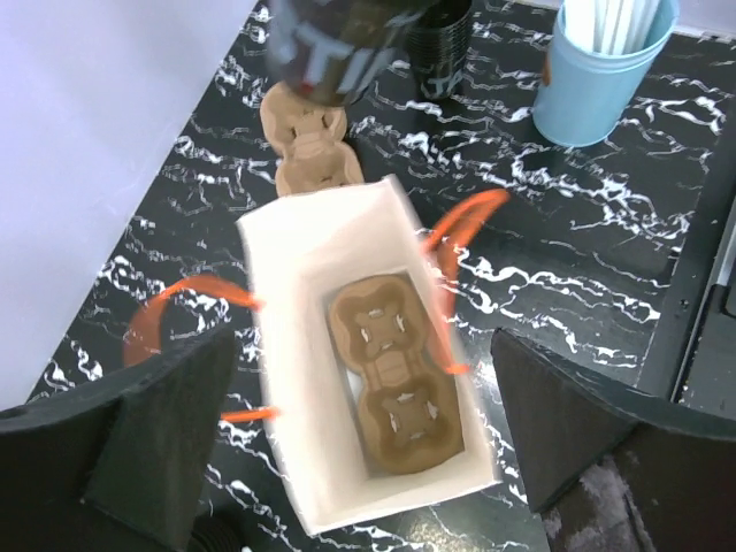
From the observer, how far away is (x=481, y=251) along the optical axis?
55.7 centimetres

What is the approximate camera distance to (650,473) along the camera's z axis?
0.067 meters

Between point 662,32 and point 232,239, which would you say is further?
point 232,239

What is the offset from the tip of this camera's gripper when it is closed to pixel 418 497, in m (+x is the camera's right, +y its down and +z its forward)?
(0.030, 0.106, 0.107)

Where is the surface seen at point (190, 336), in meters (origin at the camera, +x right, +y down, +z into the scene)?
(-0.240, 0.075, 0.597)

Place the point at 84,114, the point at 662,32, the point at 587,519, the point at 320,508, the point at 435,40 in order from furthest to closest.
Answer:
the point at 84,114 → the point at 435,40 → the point at 662,32 → the point at 320,508 → the point at 587,519

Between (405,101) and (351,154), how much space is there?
153mm

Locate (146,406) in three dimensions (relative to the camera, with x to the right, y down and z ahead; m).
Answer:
(-0.045, 0.025, 0.090)

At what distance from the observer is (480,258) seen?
555 millimetres

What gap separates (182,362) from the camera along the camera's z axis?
10.6 centimetres

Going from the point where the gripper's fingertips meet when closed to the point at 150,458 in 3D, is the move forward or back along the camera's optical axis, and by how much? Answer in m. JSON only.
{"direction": "back", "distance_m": 0.058}

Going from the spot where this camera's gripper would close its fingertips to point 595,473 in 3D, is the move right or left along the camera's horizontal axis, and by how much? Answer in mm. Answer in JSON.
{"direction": "right", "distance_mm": 44}

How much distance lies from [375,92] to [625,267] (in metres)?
0.407

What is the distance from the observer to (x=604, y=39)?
478mm

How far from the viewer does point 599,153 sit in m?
0.562

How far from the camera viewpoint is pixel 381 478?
0.460 metres

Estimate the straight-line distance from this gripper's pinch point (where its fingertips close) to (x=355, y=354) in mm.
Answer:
360

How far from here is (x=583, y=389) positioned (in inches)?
3.57

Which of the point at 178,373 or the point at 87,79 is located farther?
the point at 87,79

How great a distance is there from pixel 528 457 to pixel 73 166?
2.073ft

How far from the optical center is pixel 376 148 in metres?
0.621

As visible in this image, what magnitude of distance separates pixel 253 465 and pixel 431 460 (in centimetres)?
22.1

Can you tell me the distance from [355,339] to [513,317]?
0.188m

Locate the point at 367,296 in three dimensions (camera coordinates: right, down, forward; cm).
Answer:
(-0.3, 1.8, 52.3)

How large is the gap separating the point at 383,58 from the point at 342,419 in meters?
0.345

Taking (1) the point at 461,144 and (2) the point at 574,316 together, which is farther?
(1) the point at 461,144

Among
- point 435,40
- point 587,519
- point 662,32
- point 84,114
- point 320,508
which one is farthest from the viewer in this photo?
point 84,114
